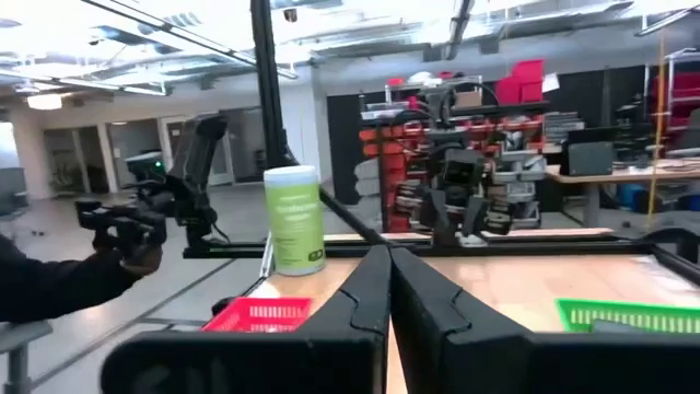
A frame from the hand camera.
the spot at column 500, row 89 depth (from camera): 217 cm
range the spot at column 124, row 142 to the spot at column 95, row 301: 485 cm
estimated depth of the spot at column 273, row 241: 71 cm
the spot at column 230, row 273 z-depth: 293 cm
